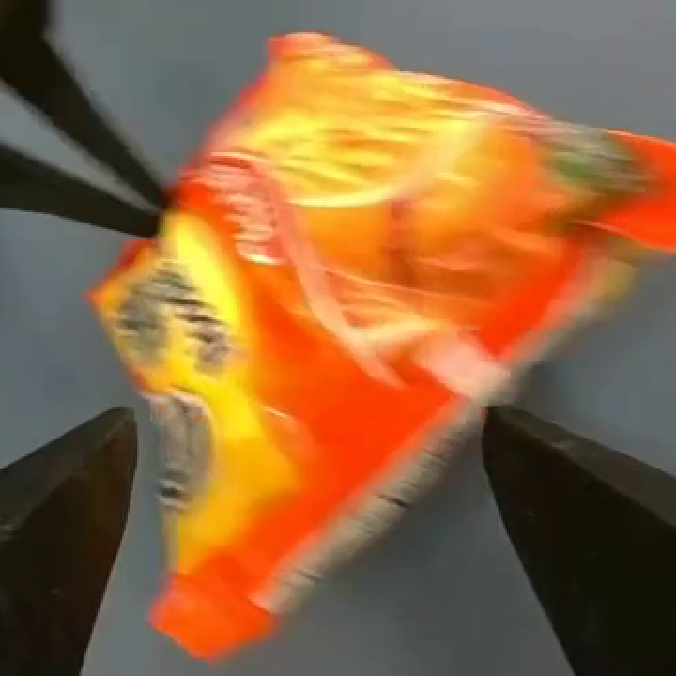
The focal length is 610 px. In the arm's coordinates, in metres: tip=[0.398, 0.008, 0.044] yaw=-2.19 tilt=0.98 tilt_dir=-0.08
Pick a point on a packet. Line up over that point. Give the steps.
Packet: pixel (406, 224)
Going straight down, the gripper lands at: (364, 453)
Error right in the image ≈ 0.015 m
Error up in the image ≈ 0.046 m
Image right, in the arm's axes = (cos(yaw), sin(yaw)) = (cos(-2.19), sin(-2.19)) = (-0.580, -0.814)
Image up, in the arm's axes = (-sin(yaw), cos(yaw)) = (0.814, -0.580)
Move = error right × image right + error up × image up = 0.015 × (-0.580, -0.814) + 0.046 × (0.814, -0.580) = (0.029, -0.039) m
New position = tip + move = (0.398, 0.008) + (0.029, -0.039) = (0.427, -0.031) m
Distance to move = √(0.029² + (-0.039)²) = 0.049 m
Lined up before the move (within 0.02 m)? 0.049 ≥ 0.02, so no
